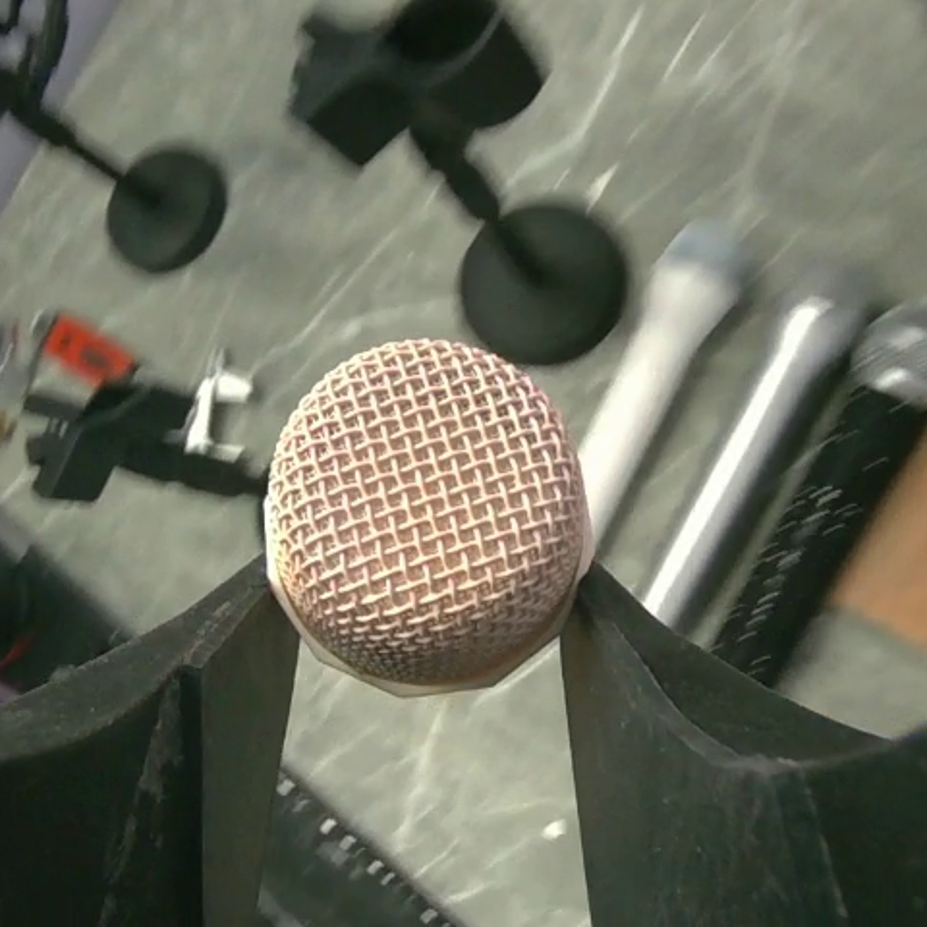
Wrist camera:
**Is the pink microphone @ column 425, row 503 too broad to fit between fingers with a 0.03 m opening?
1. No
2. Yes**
2

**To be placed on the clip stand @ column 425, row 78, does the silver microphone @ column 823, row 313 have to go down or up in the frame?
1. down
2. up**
2

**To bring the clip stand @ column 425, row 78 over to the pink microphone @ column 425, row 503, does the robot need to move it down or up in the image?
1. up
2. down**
2

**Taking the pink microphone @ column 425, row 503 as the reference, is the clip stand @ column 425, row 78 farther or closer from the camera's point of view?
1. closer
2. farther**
2

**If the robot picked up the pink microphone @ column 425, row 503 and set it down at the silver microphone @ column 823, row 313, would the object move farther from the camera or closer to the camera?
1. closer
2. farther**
2

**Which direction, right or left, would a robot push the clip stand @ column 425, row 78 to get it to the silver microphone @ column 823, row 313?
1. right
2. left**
1

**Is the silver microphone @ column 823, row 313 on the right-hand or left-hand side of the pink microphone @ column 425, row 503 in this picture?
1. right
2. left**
1

